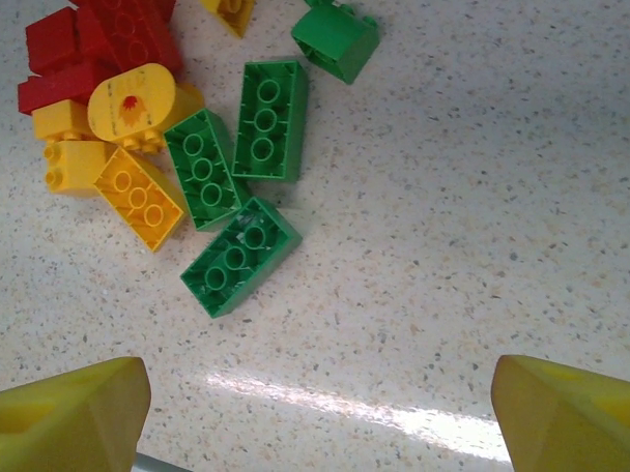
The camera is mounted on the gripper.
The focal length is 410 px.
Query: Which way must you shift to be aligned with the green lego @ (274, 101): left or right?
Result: Left.
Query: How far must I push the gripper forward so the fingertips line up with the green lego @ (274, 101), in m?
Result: 0.158 meters.
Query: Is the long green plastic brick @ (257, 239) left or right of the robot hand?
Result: Left.
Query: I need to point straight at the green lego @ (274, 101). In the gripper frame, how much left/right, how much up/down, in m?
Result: 0.023 meters left, 0.036 meters up.
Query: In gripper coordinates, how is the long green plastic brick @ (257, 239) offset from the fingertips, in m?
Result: 0.033 meters left, 0.033 meters down, 0.130 meters forward.
